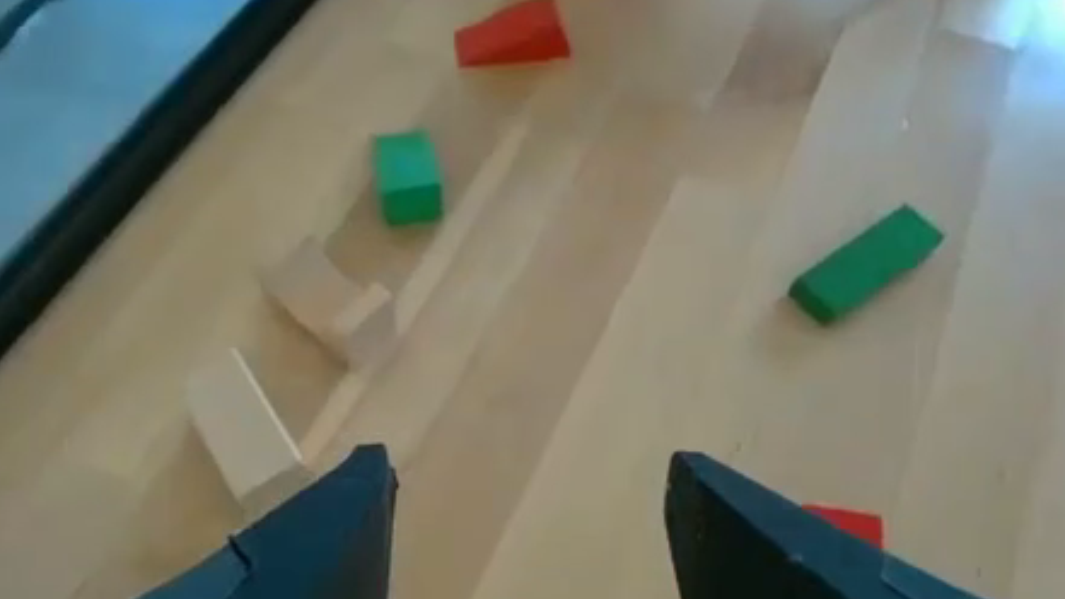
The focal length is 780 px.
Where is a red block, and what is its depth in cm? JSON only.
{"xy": [520, 35], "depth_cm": 44.5}
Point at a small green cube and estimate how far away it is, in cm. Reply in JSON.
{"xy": [409, 177], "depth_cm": 38.4}
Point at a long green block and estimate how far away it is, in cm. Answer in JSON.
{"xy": [885, 252], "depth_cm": 37.0}
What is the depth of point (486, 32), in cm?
45.5
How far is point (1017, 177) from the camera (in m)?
0.41
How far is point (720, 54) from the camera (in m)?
0.46
